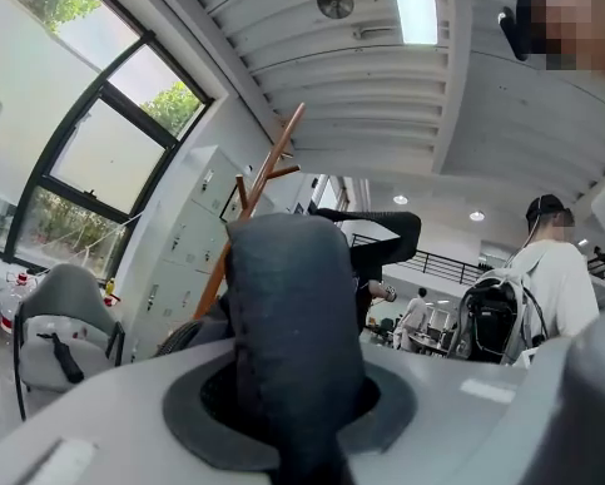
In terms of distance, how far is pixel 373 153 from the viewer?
213.2 centimetres

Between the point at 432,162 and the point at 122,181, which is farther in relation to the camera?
the point at 432,162

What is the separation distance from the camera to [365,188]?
6.376 m

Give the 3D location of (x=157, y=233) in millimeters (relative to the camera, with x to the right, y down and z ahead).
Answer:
(-1013, -61, 1107)

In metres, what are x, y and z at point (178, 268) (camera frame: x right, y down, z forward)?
(-0.868, 0.189, 1.164)

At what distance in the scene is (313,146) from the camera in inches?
96.95

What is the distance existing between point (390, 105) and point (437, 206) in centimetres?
554.2

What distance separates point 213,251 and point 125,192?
3.216ft

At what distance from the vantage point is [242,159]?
1.992m

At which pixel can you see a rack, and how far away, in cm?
(254, 193), 48.4 cm

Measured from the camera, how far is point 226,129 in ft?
5.499

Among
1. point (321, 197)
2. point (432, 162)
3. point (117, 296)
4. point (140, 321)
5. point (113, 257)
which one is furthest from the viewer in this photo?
point (321, 197)

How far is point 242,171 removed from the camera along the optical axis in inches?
57.78

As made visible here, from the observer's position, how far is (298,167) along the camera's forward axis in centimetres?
48.8

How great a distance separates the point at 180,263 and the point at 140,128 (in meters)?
1.263

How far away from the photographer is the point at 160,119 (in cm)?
129.1

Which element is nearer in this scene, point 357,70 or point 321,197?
point 357,70

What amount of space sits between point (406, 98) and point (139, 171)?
8.086 feet
